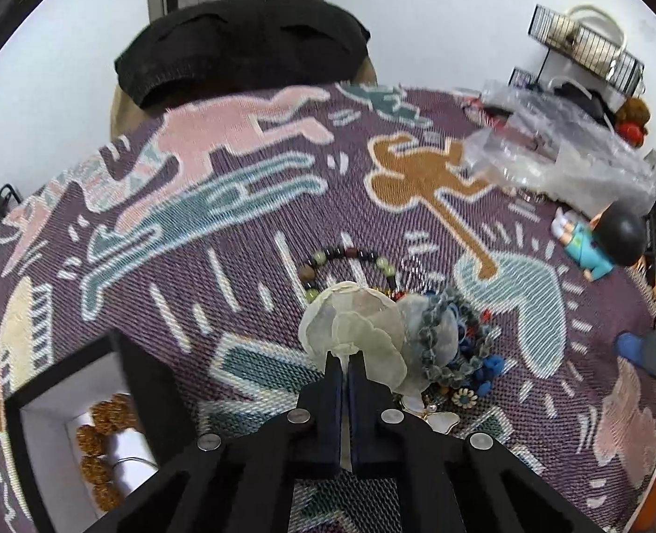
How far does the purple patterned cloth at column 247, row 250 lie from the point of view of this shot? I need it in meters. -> Looks like 0.193 m.
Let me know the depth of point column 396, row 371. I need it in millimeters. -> Its depth is about 124 mm.
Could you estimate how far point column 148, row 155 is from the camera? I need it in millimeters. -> Close to 252 mm.
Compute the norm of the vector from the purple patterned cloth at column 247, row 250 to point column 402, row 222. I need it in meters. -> Roughly 0.118 m in a straight line.
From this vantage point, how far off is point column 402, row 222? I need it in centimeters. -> Point column 402, row 222 sits about 21.6 cm away.
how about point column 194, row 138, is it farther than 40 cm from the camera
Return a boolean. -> False
